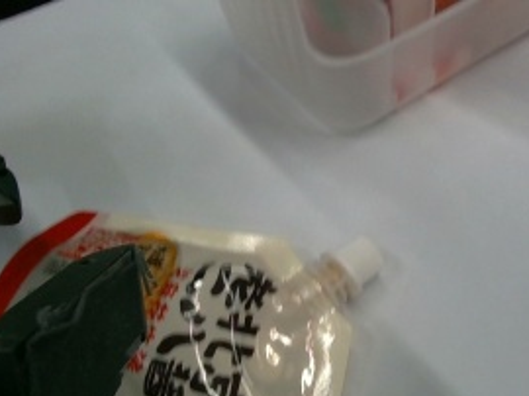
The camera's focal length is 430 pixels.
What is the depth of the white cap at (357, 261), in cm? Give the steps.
True size ≈ 1.5 cm
Edge pixels: (347, 246), (369, 278)
Apparent size = sqrt((369 - 347)^2 + (278 - 246)^2) = 39 px
Distance from the camera = focal length * true size / apparent size = 430 * 1.5 / 39 = 16.5 cm
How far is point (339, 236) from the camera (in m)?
0.193
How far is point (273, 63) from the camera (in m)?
0.241
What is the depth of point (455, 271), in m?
0.175
